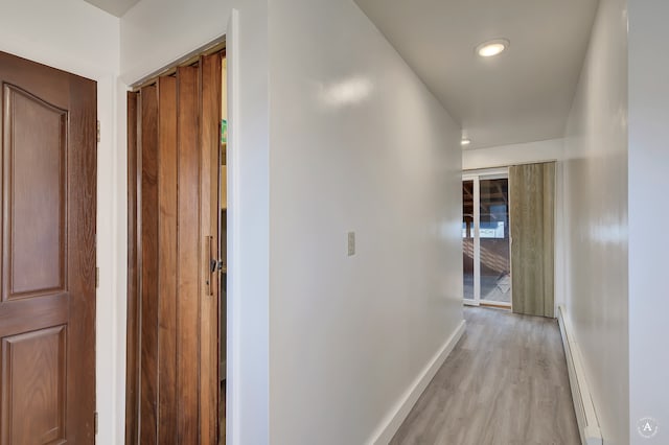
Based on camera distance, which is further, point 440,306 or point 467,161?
point 467,161

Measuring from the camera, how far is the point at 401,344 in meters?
2.27

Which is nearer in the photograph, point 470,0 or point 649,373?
point 649,373

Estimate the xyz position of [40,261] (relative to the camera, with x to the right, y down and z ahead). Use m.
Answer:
(-1.35, 0.18, 1.53)

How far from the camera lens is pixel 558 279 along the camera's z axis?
4.50 m

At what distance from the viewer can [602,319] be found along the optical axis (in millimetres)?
1667

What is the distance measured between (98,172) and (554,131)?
4.65 metres

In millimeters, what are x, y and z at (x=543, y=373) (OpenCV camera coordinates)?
(1809, 1310, 2904)

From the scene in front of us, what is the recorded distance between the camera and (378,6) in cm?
173

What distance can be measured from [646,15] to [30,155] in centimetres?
245

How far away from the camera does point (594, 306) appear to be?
1.93 metres

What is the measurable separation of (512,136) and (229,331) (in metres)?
4.38

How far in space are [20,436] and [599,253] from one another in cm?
283

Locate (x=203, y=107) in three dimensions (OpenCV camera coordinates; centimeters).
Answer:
(-59, -52, 150)

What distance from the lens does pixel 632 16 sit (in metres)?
1.11

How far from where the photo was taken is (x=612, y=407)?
148 cm

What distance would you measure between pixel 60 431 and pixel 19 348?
1.50 feet

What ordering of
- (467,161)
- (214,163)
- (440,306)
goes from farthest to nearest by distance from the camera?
(467,161) → (440,306) → (214,163)

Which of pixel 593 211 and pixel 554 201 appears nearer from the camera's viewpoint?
pixel 593 211

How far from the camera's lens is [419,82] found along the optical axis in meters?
2.63

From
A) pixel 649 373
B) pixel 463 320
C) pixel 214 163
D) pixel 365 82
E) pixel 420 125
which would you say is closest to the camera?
pixel 649 373

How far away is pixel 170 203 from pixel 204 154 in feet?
1.07

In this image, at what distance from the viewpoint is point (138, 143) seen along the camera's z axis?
5.79 ft
